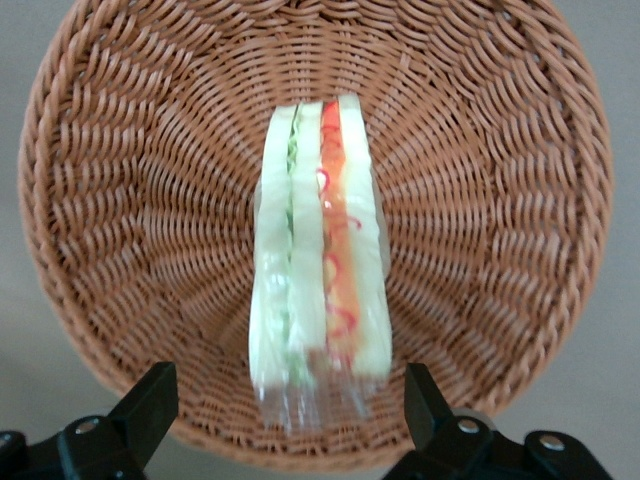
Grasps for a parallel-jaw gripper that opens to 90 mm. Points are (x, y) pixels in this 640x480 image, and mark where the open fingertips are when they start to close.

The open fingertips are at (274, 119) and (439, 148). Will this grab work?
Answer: No

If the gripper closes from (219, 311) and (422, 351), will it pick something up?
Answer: Yes

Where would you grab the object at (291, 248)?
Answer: [[213, 292], [426, 259]]

